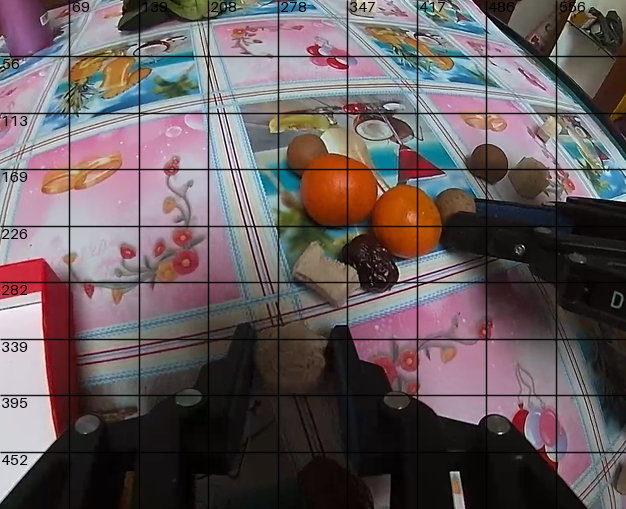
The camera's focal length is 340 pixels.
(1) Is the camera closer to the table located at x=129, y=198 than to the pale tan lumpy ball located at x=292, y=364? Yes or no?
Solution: No
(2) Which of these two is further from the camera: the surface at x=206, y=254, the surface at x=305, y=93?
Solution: surface at x=305, y=93
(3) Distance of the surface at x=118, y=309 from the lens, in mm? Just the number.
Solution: 124
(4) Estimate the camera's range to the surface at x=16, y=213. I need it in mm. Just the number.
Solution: 136
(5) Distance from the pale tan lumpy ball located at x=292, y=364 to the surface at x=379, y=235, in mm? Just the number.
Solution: 67
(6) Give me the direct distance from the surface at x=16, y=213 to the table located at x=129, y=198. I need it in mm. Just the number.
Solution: 78
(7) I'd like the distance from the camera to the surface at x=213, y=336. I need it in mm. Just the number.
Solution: 126
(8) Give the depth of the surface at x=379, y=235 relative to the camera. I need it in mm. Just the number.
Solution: 143
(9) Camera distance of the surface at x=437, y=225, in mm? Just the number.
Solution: 144
